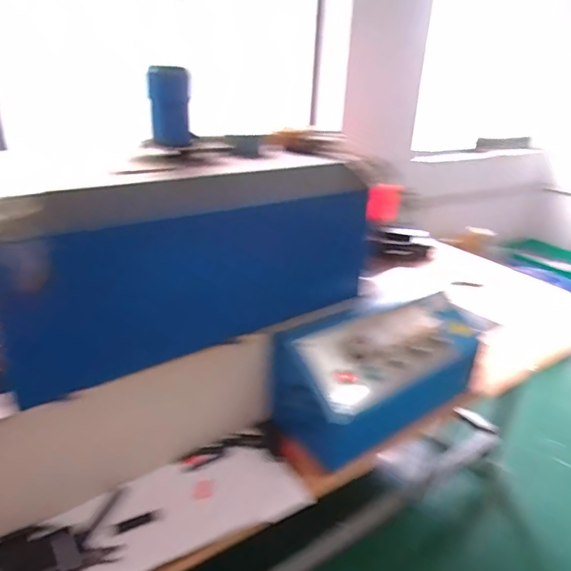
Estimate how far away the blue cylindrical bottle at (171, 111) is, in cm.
82.4
